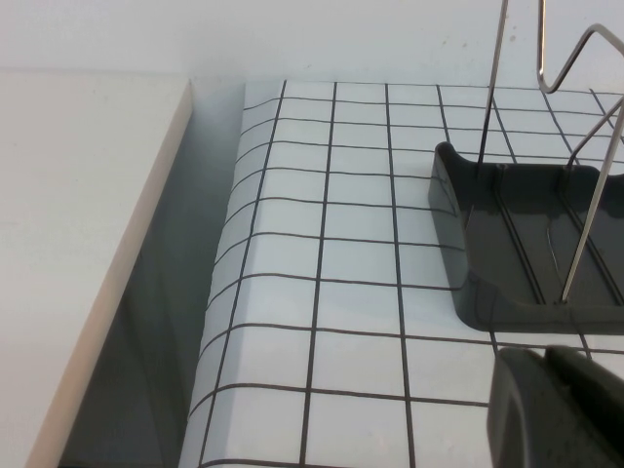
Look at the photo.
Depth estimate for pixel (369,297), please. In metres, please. The camera is separated from pixel (369,297) by 0.37 metres.
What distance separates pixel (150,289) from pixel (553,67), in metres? The distance separating pixel (150,289) and pixel (553,67) is roughly 0.52 metres.
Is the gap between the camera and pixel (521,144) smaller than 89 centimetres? yes
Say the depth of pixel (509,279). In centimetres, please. The distance between the lens and pixel (509,279) is 39 centimetres.
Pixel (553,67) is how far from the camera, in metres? Pixel (553,67) is at a depth of 0.59 metres.
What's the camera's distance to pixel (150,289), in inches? Pixel (150,289) has a depth from the camera of 29 inches.
